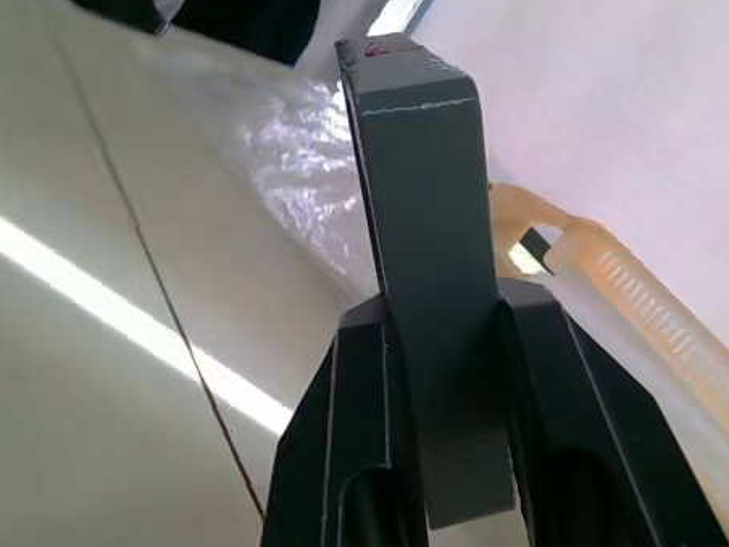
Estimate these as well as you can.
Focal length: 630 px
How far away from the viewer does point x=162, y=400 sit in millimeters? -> 296 millimetres
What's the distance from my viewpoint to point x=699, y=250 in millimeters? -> 667 millimetres
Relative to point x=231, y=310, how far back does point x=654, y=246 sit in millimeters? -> 325 millimetres
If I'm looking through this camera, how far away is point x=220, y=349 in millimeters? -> 345 millimetres
